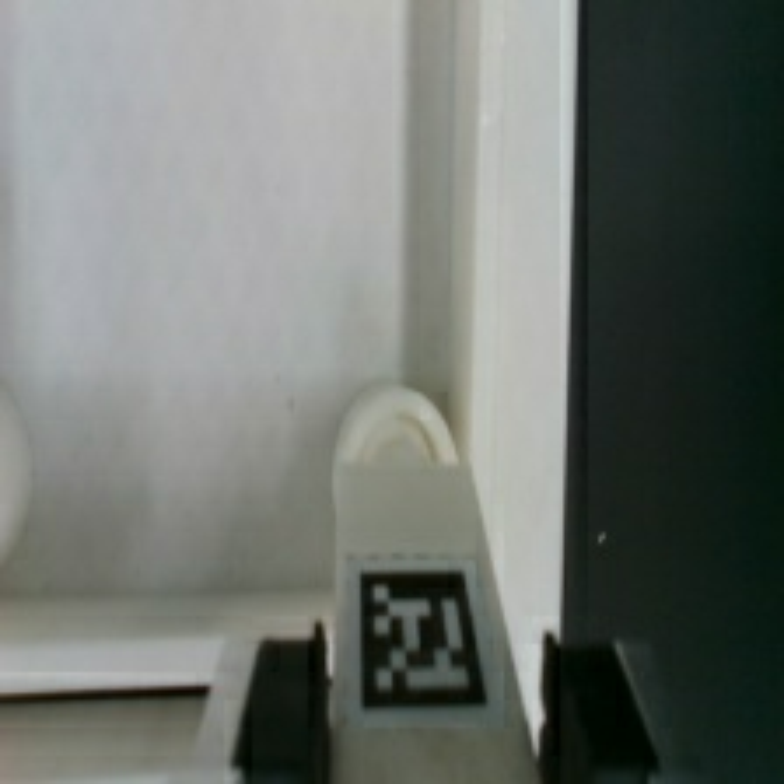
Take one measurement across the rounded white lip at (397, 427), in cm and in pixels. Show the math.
Real span ≈ 3.1 cm
Edge pixels: (339, 434), (444, 422)
Span in pixels = √((444 - 339)² + (434 - 422)²) = 106 px
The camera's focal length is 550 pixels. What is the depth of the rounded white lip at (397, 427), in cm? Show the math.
Depth = focal length × real span / span in pixels = 550 × 3.1 / 106 = 16.1 cm
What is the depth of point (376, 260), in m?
0.166
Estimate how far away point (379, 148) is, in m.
0.165
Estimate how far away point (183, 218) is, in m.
0.156
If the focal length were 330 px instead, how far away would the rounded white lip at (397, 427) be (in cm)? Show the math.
Depth = focal length × real span / span in pixels = 330 × 3.1 / 106 = 9.7 cm
